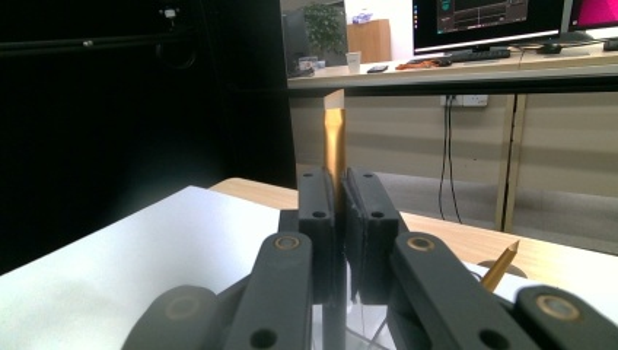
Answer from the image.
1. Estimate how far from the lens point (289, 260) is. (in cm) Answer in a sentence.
I'd estimate 6.3 cm.
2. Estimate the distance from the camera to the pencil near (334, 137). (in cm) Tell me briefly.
Roughly 9.2 cm from the viewpoint.
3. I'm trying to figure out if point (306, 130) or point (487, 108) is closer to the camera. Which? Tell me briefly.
point (487, 108)
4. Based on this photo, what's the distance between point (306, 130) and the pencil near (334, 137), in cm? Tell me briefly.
Best guess: 173.0 cm.
